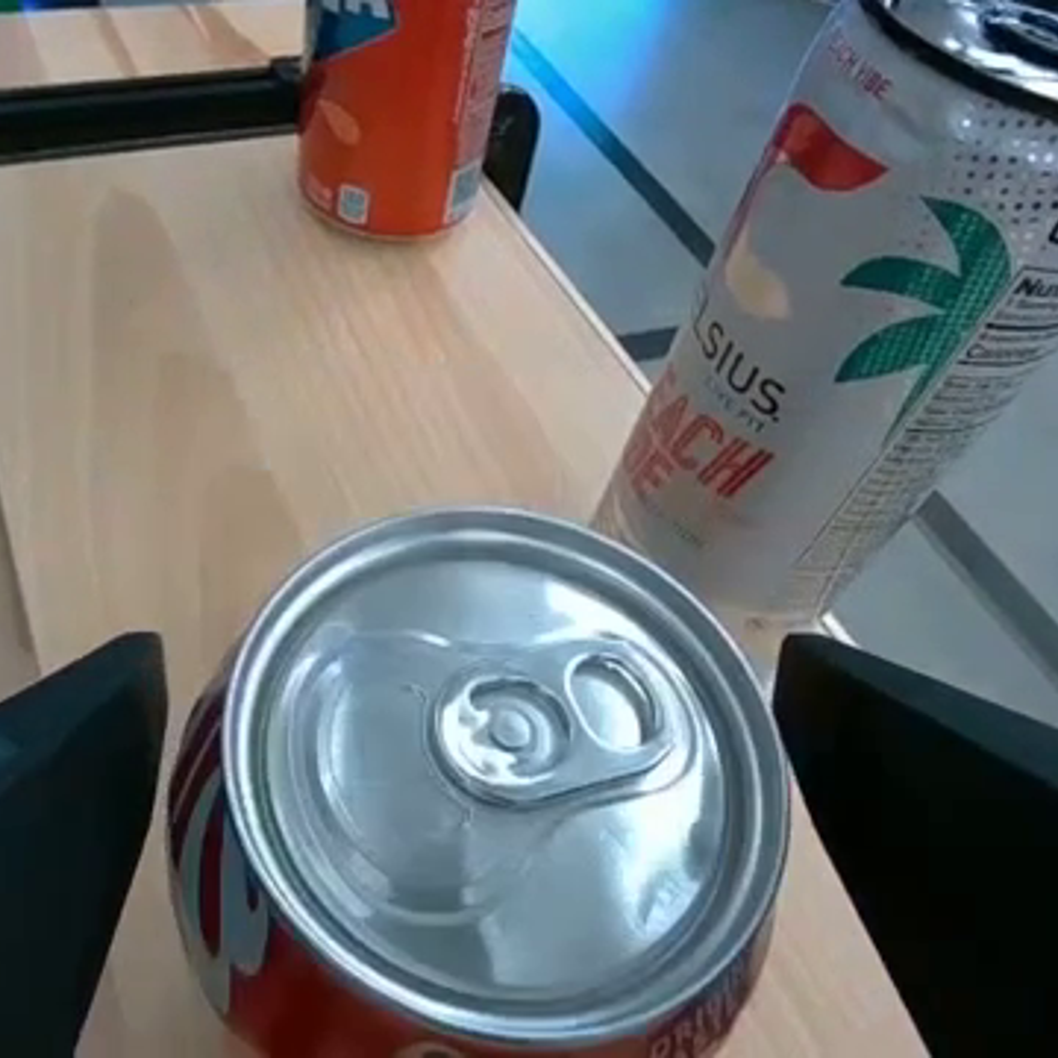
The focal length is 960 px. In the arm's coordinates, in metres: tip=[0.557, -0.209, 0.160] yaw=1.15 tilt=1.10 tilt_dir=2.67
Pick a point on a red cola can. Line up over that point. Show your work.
Red cola can: at (480, 780)
Where the gripper would land: (496, 681)
Offset right in the picture ≈ -0.004 m
Offset up in the picture ≈ -0.017 m
Picture right, in the arm's axes = (cos(yaw), sin(yaw)) = (cos(1.15), sin(1.15)) = (0.408, 0.913)
Picture up, in the arm's axes = (-sin(yaw), cos(yaw)) = (-0.913, 0.408)
Move = offset right × picture right + offset up × picture up = -0.004 × (0.408, 0.913) + (-0.017) × (-0.913, 0.408) = (0.014, -0.011) m
Goal = tip + move = (0.557, -0.209) + (0.014, -0.011) = (0.571, -0.220) m
Distance to move = √(0.014² + (-0.011)²) = 0.018 m
Already lined up (within 0.02 m)? 0.018 < 0.02, so yes
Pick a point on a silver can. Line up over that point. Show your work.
Silver can: at (988, 148)
Where the gripper would land: (496, 681)
Offset right in the picture ≈ 0.063 m
Offset up in the picture ≈ 0.061 m
Picture right, in the arm's axes = (cos(yaw), sin(yaw)) = (cos(1.15), sin(1.15)) = (0.408, 0.913)
Picture up, in the arm's axes = (-sin(yaw), cos(yaw)) = (-0.913, 0.408)
Move = offset right × picture right + offset up × picture up = 0.063 × (0.408, 0.913) + 0.061 × (-0.913, 0.408) = (-0.030, 0.082) m
Goal = tip + move = (0.557, -0.209) + (-0.030, 0.082) = (0.527, -0.127) m
Distance to move = √((-0.030)² + 0.082²) = 0.087 m
Already lined up (within 0.02 m)? 0.087 ≥ 0.02, so no
